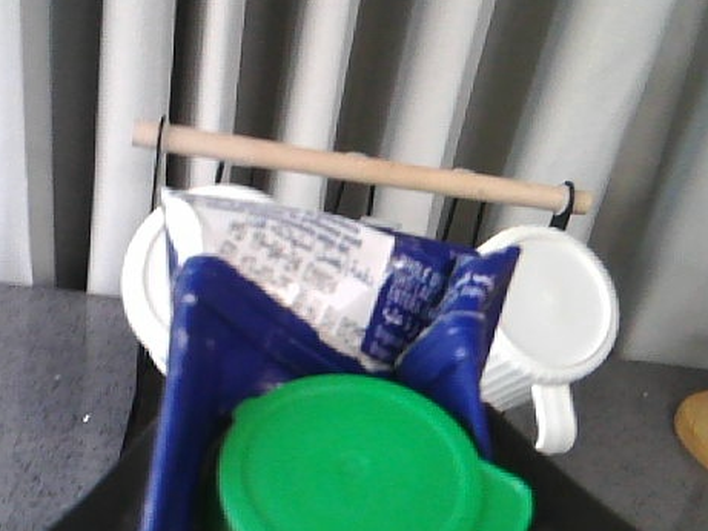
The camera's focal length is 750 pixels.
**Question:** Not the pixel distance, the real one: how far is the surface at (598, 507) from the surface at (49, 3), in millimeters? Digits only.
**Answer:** 503

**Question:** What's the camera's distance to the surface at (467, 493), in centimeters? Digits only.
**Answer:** 8.1

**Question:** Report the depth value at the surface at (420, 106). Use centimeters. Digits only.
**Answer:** 53.0

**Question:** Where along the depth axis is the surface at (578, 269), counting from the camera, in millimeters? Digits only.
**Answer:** 366

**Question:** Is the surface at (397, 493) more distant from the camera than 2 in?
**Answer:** yes

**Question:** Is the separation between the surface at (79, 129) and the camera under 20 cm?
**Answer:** no

